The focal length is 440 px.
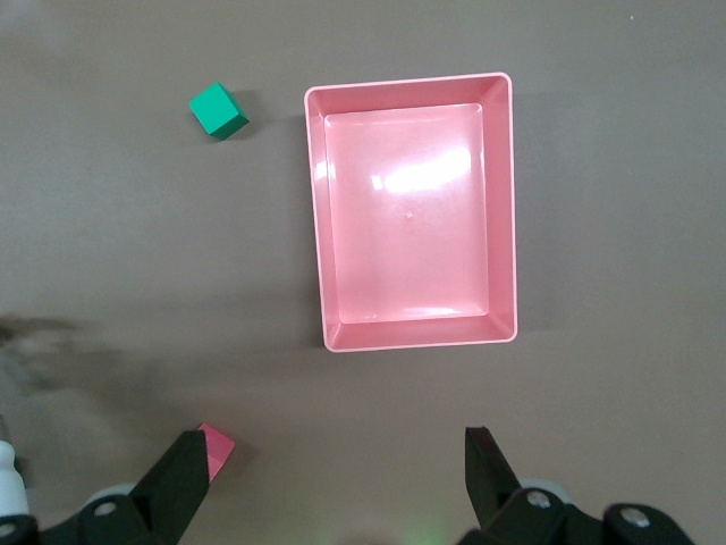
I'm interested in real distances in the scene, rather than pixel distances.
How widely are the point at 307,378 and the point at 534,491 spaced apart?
58.0cm

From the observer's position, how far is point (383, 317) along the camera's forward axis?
64.3cm

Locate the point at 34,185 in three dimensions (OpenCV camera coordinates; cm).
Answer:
(-47.9, -12.8, 62.9)

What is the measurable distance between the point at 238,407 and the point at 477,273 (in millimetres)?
411

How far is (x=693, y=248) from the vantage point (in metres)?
0.612

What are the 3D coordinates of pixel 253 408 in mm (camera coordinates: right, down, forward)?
(-171, 205, 670)

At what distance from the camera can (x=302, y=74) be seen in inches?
23.47

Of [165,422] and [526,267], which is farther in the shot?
[165,422]

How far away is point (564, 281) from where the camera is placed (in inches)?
24.62

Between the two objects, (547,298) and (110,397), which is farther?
(110,397)

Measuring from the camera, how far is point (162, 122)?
0.611 m

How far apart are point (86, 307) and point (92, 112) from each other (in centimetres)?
28.2

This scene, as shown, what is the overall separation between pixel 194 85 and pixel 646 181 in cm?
63.8

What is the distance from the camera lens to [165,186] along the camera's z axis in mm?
625

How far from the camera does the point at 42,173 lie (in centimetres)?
62.6

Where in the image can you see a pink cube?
(213, 451)

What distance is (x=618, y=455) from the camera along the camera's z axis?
26.05 inches
